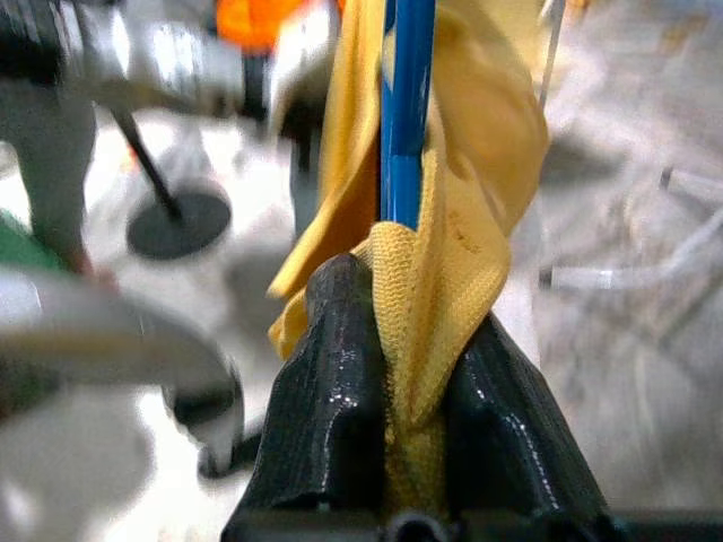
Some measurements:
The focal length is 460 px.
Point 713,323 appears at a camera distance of 38in.
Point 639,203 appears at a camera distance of 47in.
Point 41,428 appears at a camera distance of 38in.
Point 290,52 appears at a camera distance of 12in.
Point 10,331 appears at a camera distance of 15in.
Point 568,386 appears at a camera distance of 36in.
